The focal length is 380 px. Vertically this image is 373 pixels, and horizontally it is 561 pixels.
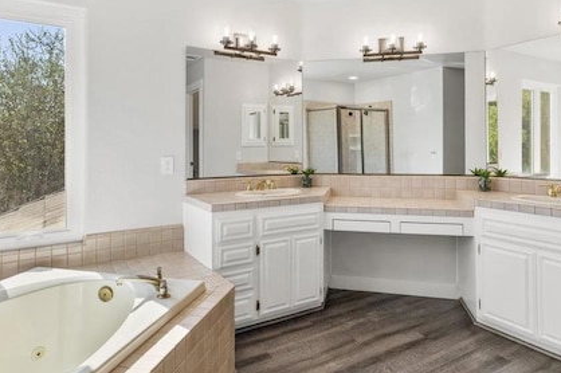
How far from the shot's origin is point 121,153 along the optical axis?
2680 mm

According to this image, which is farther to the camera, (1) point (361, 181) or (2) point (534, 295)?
(1) point (361, 181)

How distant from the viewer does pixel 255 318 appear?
273 centimetres

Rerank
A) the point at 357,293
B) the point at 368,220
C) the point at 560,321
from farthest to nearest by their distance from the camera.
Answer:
the point at 357,293, the point at 368,220, the point at 560,321

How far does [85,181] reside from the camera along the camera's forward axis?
8.52 feet

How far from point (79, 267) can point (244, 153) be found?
1465mm

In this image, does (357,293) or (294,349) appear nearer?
(294,349)

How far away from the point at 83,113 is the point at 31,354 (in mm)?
1477

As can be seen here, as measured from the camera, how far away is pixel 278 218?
2.74 metres

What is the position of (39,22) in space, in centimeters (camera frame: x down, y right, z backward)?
(-110, -160, -243)

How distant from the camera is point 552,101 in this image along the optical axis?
2.78 meters

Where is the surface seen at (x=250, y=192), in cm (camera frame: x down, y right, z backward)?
(4, -24, -303)

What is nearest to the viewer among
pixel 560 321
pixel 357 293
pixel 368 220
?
pixel 560 321

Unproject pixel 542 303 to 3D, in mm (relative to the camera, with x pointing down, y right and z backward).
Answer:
(712, 1613, -2418)

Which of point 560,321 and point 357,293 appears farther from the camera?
point 357,293

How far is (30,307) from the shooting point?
2.00 metres

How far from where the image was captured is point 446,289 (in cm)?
334

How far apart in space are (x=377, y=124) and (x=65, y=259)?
2627 millimetres

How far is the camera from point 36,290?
6.73 feet

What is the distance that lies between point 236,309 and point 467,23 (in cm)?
292

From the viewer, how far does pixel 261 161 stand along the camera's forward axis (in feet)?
10.8

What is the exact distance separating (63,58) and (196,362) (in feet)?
7.05

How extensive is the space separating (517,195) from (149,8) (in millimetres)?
3105
